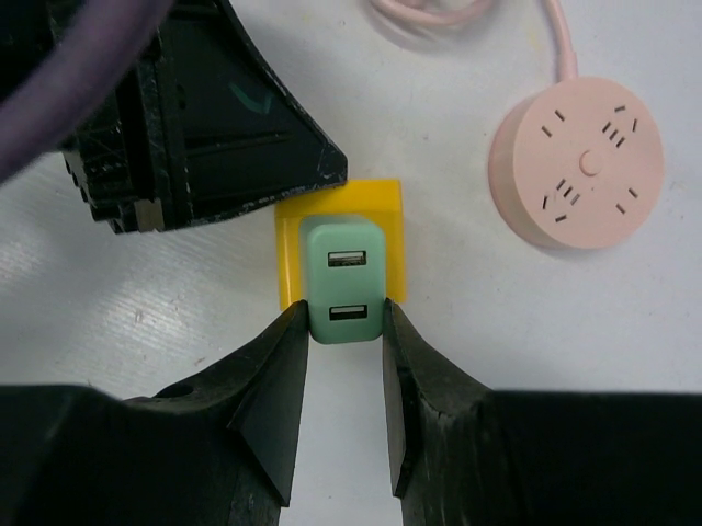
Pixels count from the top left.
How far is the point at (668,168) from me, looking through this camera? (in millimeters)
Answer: 292 millimetres.
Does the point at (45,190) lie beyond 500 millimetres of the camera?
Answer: No.
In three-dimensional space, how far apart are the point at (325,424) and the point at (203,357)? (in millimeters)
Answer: 82 millimetres.
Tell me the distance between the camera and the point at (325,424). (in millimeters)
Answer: 257 millimetres.
